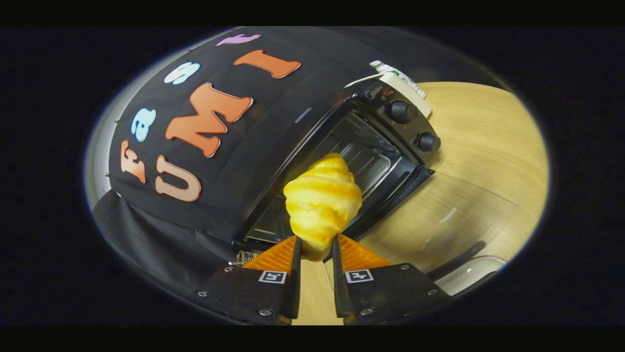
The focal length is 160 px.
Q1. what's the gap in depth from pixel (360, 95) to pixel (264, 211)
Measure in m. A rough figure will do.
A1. 0.06 metres

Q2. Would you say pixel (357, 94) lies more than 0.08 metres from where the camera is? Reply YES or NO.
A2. YES

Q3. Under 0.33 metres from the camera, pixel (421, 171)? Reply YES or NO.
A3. YES

